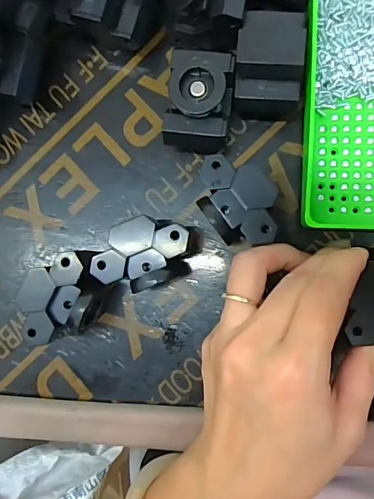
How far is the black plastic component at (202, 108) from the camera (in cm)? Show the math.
Edges: (206, 51), (192, 151)
Physical span ≈ 6.2 cm
Apparent span = √((206 - 192)² + (151 - 51)²) = 101 px
Focal length ≈ 410 px
Depth = focal length · physical span / apparent span = 410 · 6.2 / 101 = 25.2 cm
